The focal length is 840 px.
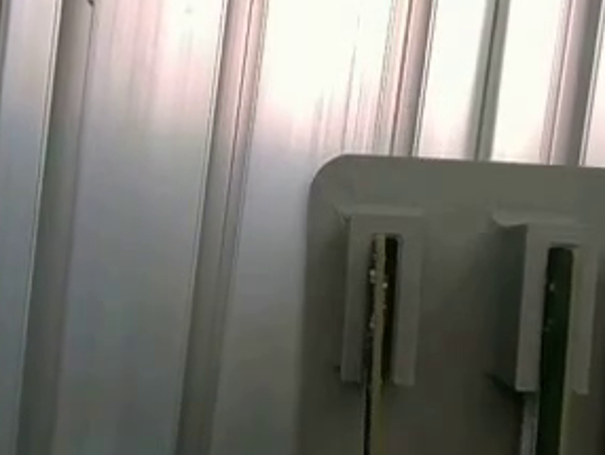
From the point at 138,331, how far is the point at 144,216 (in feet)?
0.091

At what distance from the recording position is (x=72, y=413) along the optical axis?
20.0cm

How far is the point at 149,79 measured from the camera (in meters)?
0.204

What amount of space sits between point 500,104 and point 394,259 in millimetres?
52

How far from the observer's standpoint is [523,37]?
0.664ft

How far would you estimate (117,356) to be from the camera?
0.659 ft

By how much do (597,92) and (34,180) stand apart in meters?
0.136

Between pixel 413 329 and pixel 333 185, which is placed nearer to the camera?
pixel 413 329

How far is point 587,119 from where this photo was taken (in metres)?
0.201

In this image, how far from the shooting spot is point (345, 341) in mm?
179

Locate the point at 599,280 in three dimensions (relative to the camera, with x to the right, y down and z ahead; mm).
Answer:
(69, 12, 191)

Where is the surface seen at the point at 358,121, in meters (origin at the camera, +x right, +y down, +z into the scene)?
(0.013, -0.025, 0.202)

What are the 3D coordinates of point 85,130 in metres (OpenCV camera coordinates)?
(-0.052, -0.023, 0.204)

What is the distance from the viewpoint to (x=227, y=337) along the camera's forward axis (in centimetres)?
20.0

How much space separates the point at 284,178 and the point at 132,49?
4.8 centimetres

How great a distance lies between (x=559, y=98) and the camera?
7.95 inches

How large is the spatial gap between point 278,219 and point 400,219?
3.7 cm

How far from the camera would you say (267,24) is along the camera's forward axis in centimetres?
20.4

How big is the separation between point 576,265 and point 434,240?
0.036 meters
